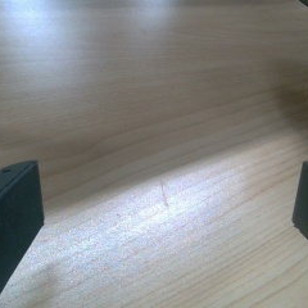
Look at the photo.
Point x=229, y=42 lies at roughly 11in from the camera.
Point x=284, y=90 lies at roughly 9in from the camera.
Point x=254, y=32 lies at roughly 12in from the camera.
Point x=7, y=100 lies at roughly 6in from the camera.
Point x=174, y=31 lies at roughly 10in from the camera.
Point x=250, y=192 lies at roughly 6in from the camera.
